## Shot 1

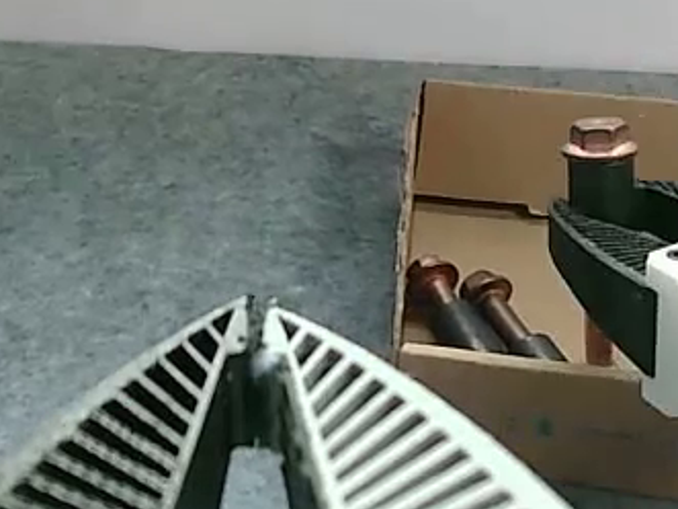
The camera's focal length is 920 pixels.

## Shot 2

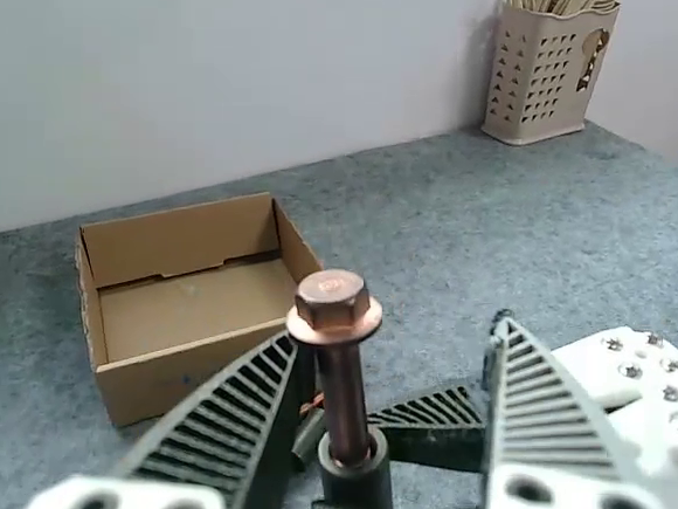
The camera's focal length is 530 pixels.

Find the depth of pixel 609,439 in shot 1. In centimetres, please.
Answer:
28.1 cm
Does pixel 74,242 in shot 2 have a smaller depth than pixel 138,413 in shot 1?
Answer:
No
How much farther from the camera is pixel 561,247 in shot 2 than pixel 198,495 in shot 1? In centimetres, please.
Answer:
39.3 cm
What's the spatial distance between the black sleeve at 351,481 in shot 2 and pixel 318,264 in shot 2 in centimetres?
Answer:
25.6 cm
